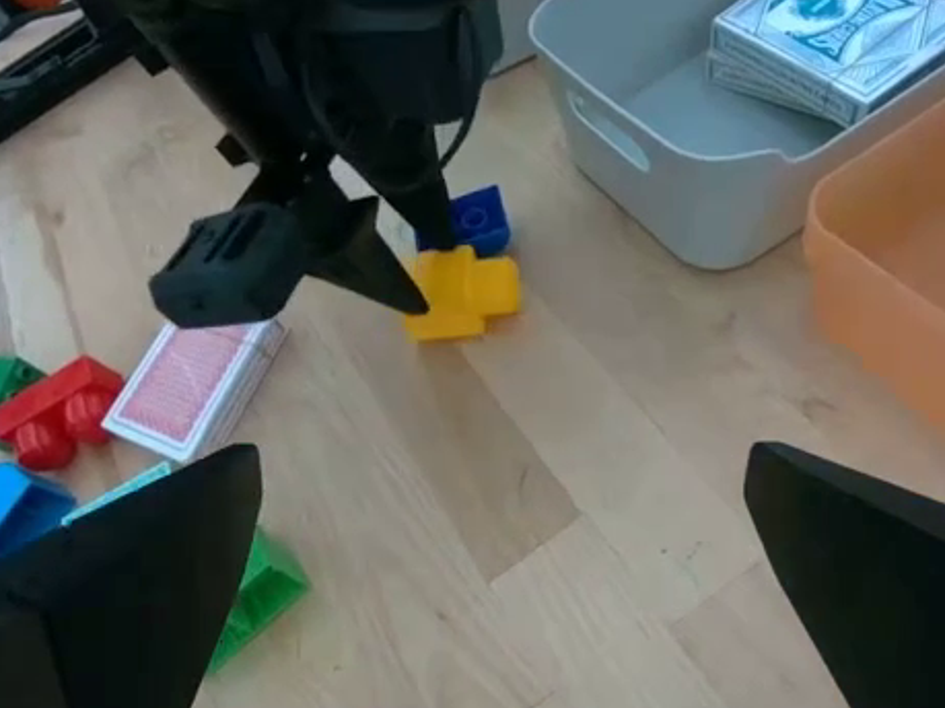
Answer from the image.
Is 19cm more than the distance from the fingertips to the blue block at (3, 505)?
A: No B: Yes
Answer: A: No
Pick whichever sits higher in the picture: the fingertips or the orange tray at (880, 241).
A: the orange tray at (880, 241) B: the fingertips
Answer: A: the orange tray at (880, 241)
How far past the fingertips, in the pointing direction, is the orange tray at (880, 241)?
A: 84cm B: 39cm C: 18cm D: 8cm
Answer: C: 18cm
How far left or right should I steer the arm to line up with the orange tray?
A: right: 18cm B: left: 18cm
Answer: A: right: 18cm
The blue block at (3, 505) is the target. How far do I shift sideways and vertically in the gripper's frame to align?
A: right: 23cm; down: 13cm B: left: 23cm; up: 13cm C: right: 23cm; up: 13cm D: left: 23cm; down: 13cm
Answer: D: left: 23cm; down: 13cm
